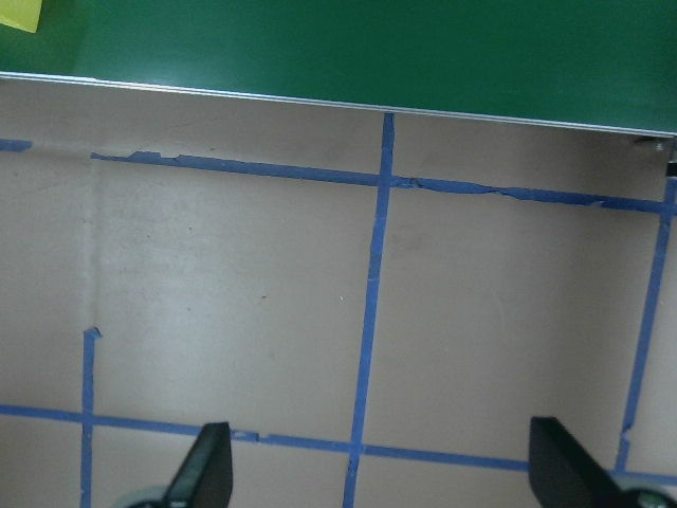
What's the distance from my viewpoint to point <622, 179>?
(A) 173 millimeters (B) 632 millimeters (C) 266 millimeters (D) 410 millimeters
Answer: (D)
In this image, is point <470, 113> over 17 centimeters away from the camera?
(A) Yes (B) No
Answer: (A)
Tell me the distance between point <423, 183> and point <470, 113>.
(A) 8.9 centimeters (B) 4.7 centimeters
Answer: (A)
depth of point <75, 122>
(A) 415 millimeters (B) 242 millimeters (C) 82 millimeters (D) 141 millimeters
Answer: (A)
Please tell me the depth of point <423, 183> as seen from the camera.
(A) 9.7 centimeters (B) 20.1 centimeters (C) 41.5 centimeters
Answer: (C)
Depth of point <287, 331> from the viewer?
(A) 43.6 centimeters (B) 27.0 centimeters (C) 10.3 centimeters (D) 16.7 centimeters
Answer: (A)
